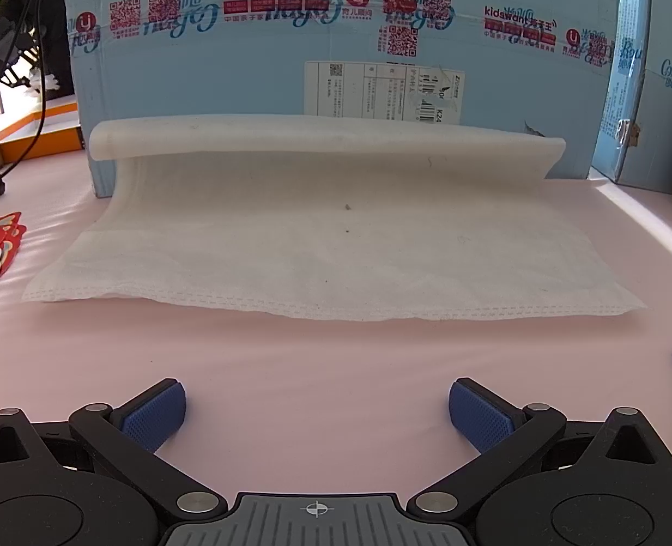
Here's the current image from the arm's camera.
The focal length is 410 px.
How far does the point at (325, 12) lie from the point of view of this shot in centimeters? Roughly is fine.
25

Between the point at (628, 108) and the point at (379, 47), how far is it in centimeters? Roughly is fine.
29

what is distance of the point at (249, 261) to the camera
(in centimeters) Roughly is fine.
22

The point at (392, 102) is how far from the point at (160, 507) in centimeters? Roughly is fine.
30

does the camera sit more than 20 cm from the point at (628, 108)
Yes

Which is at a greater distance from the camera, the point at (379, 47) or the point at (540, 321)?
point at (379, 47)

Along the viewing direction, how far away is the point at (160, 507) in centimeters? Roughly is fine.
6

